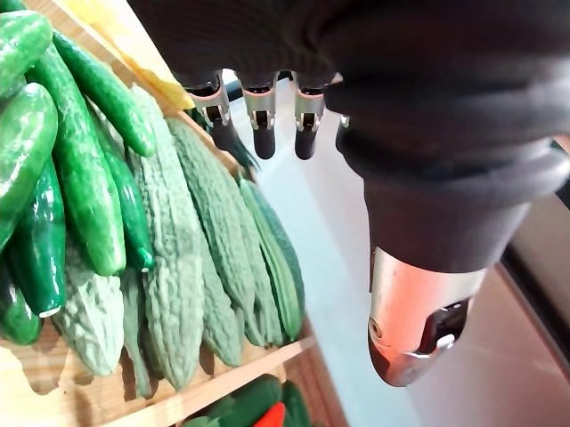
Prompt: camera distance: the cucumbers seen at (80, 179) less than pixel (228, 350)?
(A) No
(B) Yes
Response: B

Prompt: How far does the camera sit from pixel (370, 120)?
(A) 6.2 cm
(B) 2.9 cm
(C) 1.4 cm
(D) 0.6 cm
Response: A

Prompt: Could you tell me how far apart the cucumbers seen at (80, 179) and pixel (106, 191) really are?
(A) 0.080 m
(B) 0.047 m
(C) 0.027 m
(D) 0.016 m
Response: D

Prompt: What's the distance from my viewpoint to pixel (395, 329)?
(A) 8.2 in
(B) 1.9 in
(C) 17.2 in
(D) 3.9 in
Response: D

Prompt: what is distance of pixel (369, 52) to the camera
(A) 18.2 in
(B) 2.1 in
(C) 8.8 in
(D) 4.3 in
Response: B

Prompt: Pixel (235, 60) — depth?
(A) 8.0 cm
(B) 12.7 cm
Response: A

